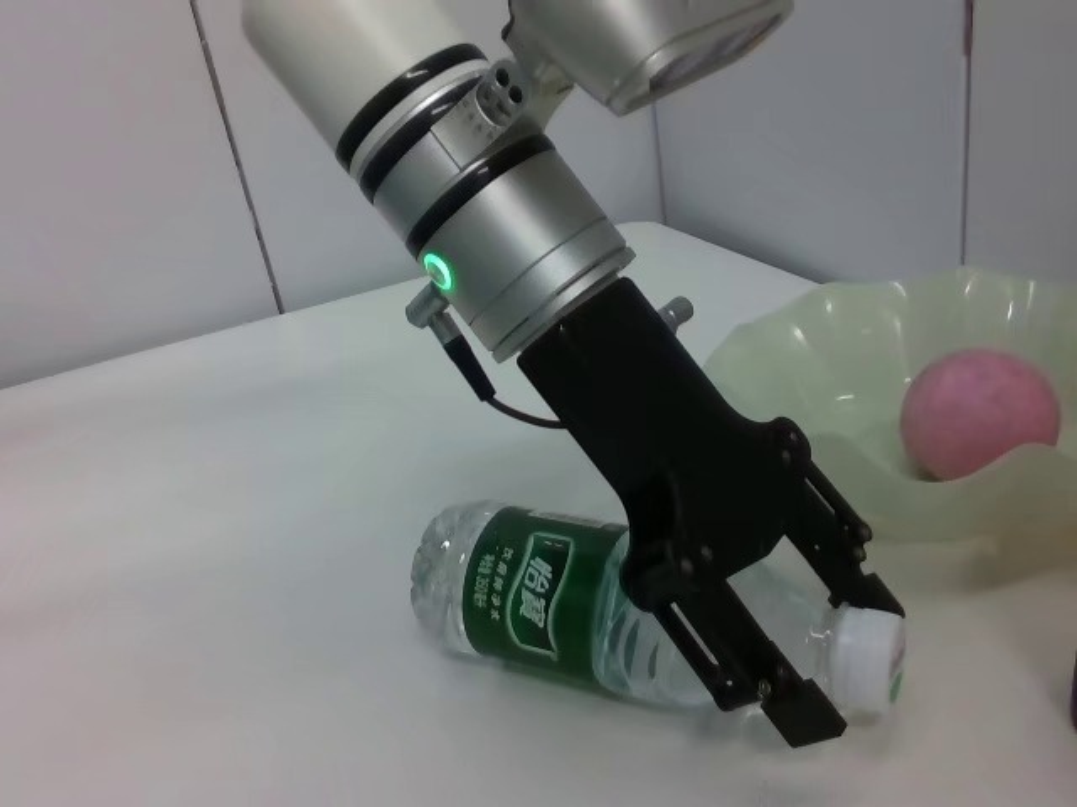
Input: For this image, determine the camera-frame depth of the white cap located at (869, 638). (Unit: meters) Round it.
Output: ~0.31 m.
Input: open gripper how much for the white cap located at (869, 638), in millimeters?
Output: ~22 mm.
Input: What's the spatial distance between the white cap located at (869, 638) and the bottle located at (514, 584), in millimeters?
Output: ~129 mm.
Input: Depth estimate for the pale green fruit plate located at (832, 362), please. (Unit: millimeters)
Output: ~550 mm.
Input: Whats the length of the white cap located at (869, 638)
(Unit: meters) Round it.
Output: ~0.03 m.
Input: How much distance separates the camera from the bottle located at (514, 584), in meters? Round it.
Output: ~0.38 m.
